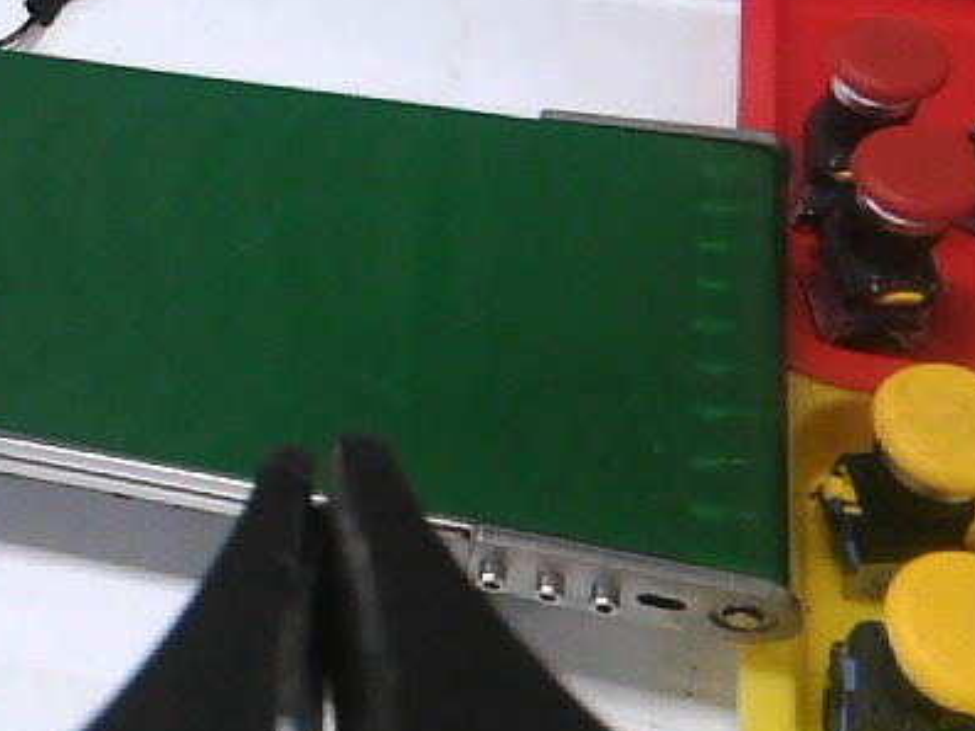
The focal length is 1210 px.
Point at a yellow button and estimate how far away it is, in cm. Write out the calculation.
Pixel: (954, 431)
Edges: (952, 365), (952, 498)
Size in pixels = 498 - 365 = 133 px
True size ~ 3.6 cm
Distance from the camera = focal length * true size / size in pixels = 1210 * 3.6 / 133 = 32.8 cm
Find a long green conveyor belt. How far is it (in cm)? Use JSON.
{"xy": [156, 267], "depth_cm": 37.1}
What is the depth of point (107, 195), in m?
0.391
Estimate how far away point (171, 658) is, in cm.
7.8
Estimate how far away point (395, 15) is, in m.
0.547
